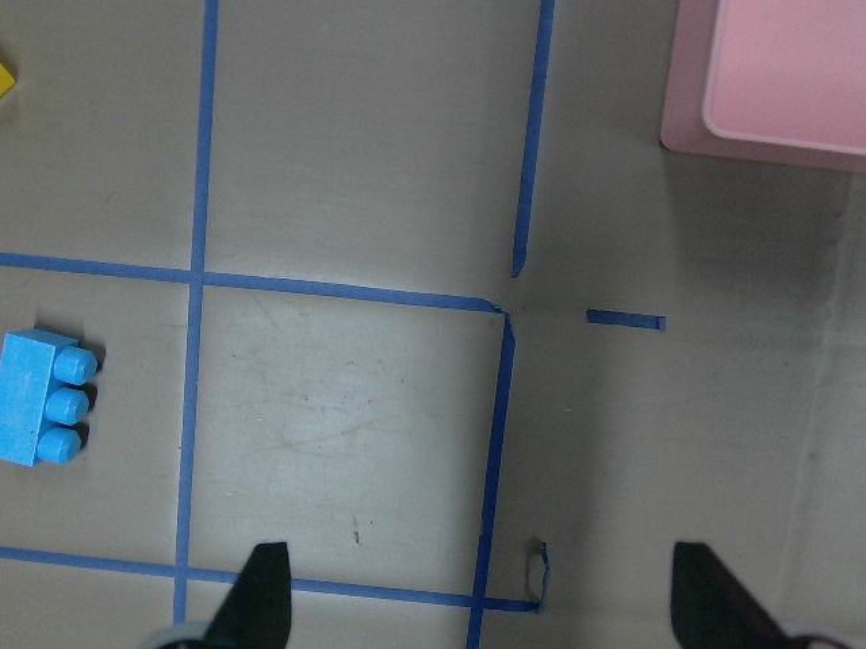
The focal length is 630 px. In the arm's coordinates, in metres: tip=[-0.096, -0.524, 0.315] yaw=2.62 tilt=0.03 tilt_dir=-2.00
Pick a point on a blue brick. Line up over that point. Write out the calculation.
Blue brick: at (41, 364)
Where the gripper would land: (457, 369)
Offset right in the picture ≈ -0.301 m
Offset up in the picture ≈ 0.013 m
Picture right, in the arm's axes = (cos(yaw), sin(yaw)) = (cos(2.62), sin(2.62)) = (-0.867, 0.498)
Picture up, in the arm's axes = (-sin(yaw), cos(yaw)) = (-0.498, -0.867)
Move = offset right * picture right + offset up * picture up = -0.301 * (-0.867, 0.498) + 0.013 * (-0.498, -0.867) = (0.254, -0.161) m
New position = tip + move = (-0.096, -0.524) + (0.254, -0.161) = (0.158, -0.685) m
Length of the move = sqrt(0.254^2 + (-0.161)^2) = 0.301 m
Lined up before the move (within 0.02 m)? 0.301 >= 0.02, so no
